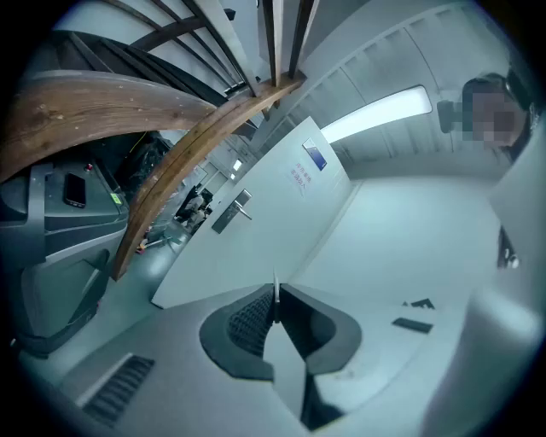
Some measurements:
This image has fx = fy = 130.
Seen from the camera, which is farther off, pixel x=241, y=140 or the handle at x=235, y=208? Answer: pixel x=241, y=140
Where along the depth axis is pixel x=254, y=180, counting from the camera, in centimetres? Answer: 87.4 cm
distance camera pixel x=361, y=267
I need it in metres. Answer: 0.770 m
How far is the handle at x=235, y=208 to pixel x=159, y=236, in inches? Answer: 54.9 in
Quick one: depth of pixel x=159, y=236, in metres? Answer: 1.354 m
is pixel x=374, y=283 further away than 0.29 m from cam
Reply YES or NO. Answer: YES
